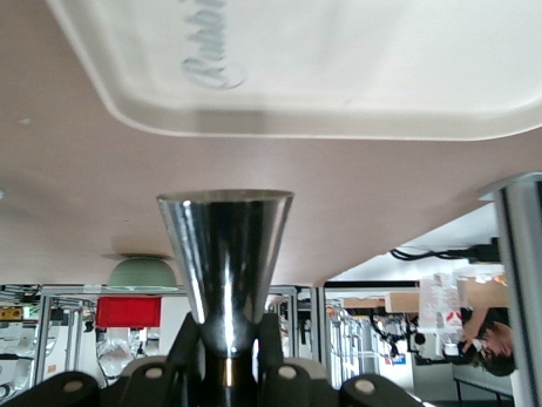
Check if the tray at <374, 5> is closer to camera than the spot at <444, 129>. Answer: Yes
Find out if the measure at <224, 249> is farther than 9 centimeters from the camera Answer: Yes
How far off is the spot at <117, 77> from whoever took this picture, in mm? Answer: 197 millimeters
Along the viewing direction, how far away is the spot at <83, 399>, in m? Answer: 0.107 meters
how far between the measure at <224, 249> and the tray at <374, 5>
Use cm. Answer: 10.5 centimeters
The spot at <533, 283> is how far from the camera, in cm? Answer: 34.2 centimeters
